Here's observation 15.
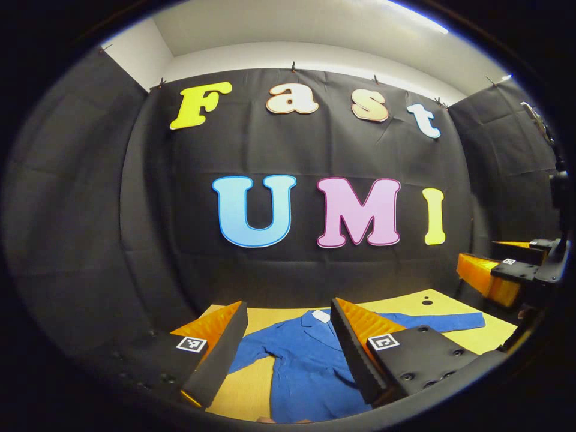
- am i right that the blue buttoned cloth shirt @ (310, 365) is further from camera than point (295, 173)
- no
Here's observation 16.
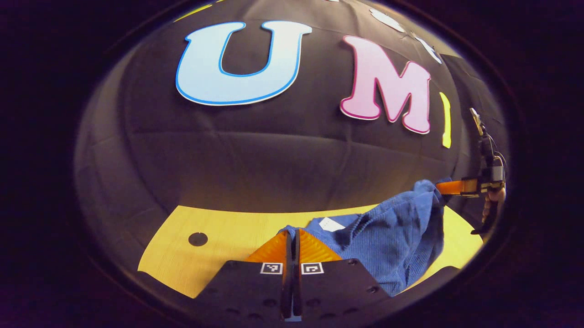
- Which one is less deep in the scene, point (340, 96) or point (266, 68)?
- point (266, 68)
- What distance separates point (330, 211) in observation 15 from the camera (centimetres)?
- 72.3 cm
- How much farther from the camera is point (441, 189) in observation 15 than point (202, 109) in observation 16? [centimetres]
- 51.0 cm
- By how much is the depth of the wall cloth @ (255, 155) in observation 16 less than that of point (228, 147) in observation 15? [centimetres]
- 38.4 cm
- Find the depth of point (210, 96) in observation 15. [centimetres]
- 68.9 cm
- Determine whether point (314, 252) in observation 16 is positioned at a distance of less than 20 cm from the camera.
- yes
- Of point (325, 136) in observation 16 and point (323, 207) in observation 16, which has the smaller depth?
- point (325, 136) in observation 16
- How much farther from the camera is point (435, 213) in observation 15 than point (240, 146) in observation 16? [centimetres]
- 44.4 cm
